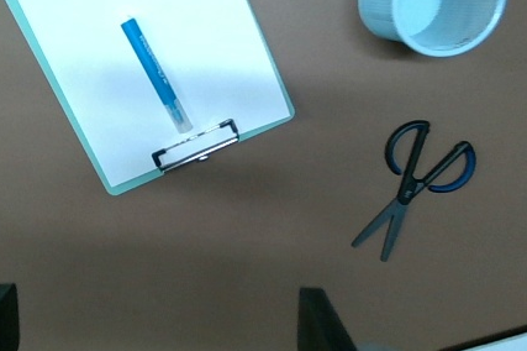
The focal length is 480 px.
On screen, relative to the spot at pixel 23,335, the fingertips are higher.
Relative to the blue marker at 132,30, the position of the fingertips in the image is lower.
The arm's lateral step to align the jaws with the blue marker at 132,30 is 47 mm to the left.
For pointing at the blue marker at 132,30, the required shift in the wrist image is up.
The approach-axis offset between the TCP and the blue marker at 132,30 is 328 mm.
